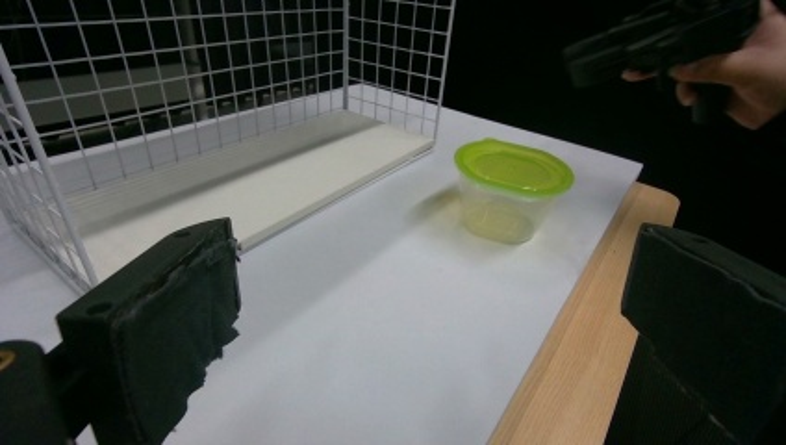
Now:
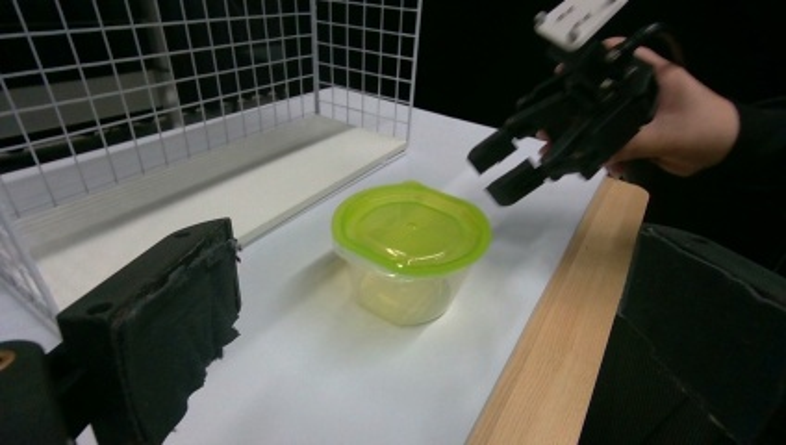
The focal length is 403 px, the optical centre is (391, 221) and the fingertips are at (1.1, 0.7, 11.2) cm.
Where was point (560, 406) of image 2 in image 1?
[585, 409]
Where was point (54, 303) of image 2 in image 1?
[96, 280]
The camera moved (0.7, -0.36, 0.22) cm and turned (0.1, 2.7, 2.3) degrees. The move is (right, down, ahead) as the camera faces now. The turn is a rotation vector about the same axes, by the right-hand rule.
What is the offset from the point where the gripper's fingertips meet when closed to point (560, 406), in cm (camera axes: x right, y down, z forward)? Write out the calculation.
Same point in image 1: (585, 409)
Lens distortion: small
Corrected for the turn = (585, 409) rotated by (-0.1, -2.7, -2.3) degrees = (569, 398)
Disparity in x = 569 − 560 = 9 px, too small to triangulate
Estimated depth ≈ 25.1 cm
Right of the camera ≈ 10.7 cm
Down from the camera ≈ 11.7 cm
Offset = (right, down, depth) − fingertips = (10.7, 11.7, 25.1) − (1.1, 0.7, 11.2) = (9.6, 11.0, 13.9) cm
Between the fingers? no
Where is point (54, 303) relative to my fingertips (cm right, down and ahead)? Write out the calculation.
Same point in image 1: (96, 280)
Lens distortion: small, but the point shifts too little to triangulate reliably
Estimated depth ≈ 22.8 cm
Right of the camera ≈ -19.3 cm
Down from the camera ≈ 4.7 cm
Offset = (right, down, depth) − fingertips = (-19.3, 4.7, 22.8) − (1.1, 0.7, 11.2) = (-20.4, 4.0, 11.6) cm
Between the fingers? no
